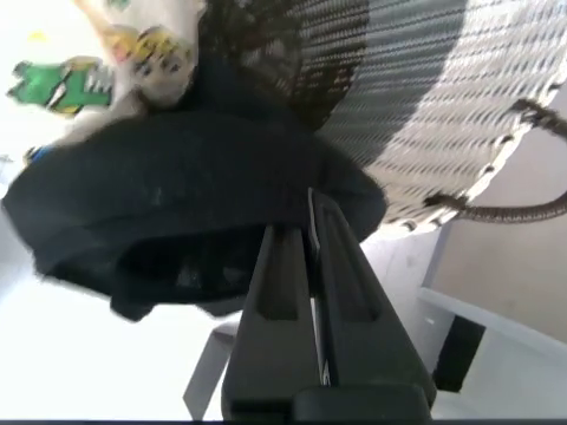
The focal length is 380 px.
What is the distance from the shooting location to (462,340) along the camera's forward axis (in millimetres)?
1116

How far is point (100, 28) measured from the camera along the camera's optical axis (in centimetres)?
12.8

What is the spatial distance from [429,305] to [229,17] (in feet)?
2.92

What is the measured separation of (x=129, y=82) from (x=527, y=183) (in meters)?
0.99

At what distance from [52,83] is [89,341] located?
600 millimetres

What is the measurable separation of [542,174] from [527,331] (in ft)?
1.18

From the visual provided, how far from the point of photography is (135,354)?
2.184 ft

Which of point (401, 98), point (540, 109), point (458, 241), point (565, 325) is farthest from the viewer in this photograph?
point (458, 241)

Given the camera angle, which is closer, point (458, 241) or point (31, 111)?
point (31, 111)

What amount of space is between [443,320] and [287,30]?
917mm

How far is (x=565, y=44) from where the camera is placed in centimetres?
36.0

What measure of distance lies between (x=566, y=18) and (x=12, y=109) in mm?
468

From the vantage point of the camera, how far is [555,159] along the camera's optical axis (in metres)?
0.89

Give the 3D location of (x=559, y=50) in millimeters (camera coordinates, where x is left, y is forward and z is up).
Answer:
(-258, 361, 152)

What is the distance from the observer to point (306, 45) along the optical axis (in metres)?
0.65

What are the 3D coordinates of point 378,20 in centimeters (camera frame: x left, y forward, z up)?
(-14.1, 57.0, 28.6)

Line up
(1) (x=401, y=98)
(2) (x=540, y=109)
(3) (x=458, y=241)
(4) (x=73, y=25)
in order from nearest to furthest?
(4) (x=73, y=25) < (2) (x=540, y=109) < (1) (x=401, y=98) < (3) (x=458, y=241)

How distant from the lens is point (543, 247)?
0.86 meters

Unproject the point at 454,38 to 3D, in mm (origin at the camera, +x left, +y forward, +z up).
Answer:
(-209, 473, 214)

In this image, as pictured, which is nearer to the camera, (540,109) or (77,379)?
(540,109)

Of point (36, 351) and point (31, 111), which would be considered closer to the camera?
point (31, 111)

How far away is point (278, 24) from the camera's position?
2.114 feet

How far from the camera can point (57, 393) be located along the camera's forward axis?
0.61 meters
